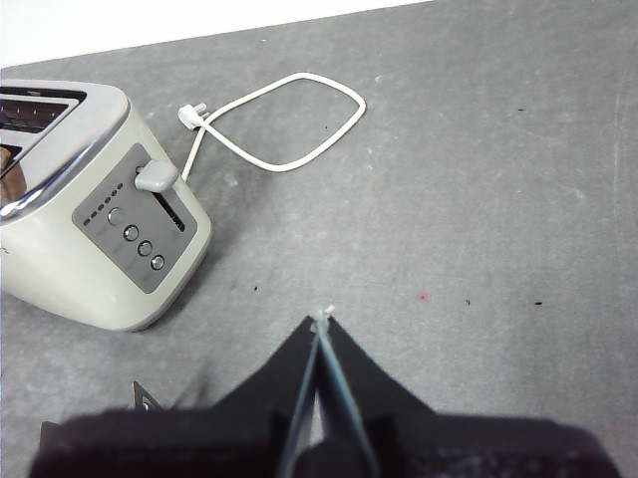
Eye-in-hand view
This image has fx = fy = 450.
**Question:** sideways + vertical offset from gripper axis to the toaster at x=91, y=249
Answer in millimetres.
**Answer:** It's 178 millimetres to the left and 59 millimetres down in the gripper's frame.

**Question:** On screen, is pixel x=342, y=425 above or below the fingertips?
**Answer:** Pixel x=342, y=425 appears below the fingertips in the camera image.

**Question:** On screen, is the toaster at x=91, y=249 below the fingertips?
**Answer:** No.

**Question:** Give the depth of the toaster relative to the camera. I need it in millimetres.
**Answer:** Maybe 342 millimetres.

